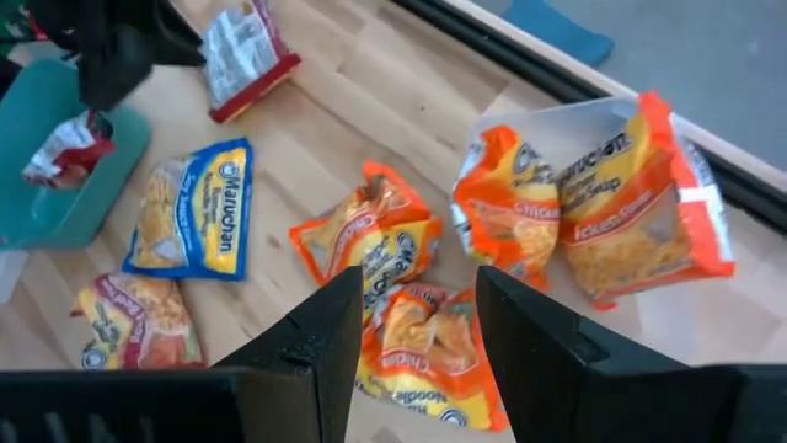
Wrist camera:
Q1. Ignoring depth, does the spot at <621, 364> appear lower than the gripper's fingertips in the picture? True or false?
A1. True.

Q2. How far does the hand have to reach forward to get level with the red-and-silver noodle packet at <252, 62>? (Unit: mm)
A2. 349

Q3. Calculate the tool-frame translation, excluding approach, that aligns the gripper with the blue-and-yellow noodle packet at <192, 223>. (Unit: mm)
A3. left: 211 and down: 88

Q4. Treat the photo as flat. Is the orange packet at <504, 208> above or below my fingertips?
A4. Above.

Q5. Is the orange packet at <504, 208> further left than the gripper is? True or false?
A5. False.

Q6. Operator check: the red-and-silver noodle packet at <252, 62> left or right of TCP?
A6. left

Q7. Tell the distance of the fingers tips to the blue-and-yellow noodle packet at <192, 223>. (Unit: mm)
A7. 361

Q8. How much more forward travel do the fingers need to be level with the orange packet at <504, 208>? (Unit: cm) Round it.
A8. 17

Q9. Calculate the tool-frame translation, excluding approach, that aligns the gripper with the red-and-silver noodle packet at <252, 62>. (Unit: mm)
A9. left: 155 and up: 64

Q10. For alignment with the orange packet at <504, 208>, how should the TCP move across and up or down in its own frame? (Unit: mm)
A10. right: 69 and down: 35

